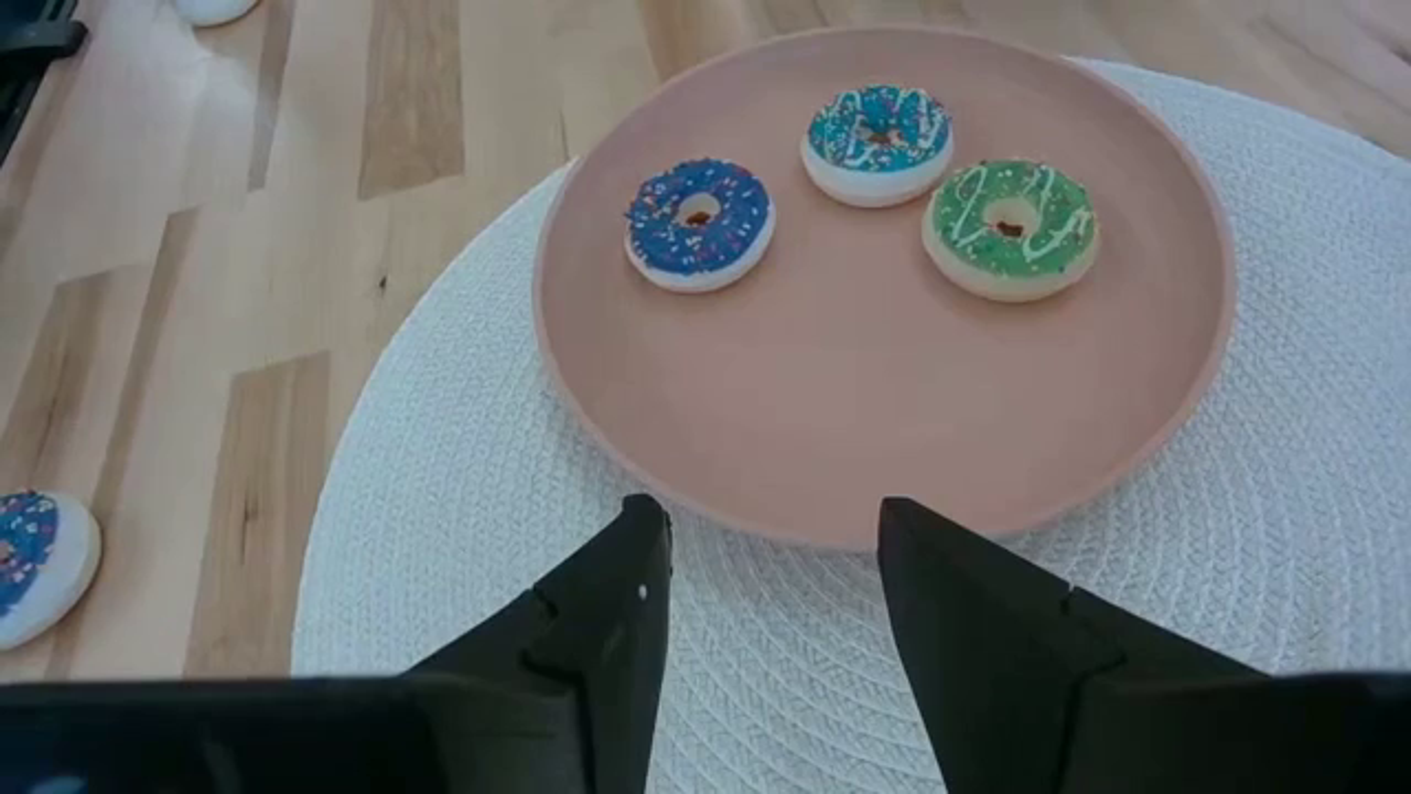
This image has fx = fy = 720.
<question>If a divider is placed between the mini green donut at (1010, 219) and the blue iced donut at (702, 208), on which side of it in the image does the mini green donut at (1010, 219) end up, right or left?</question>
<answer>right</answer>
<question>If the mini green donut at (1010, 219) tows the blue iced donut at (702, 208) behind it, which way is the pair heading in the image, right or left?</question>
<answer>right</answer>
